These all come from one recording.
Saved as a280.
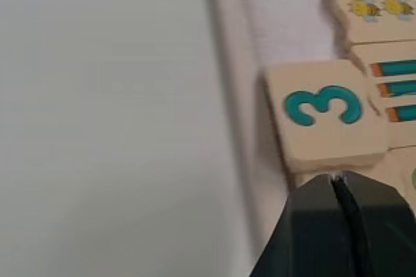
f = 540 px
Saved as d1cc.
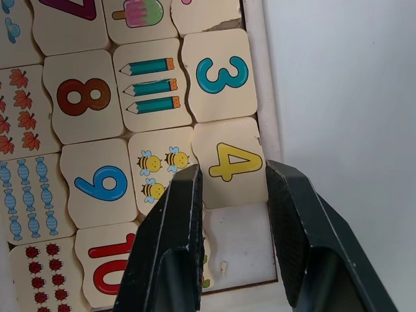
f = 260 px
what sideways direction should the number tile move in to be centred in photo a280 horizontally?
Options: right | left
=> left
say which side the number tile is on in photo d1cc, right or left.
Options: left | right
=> left
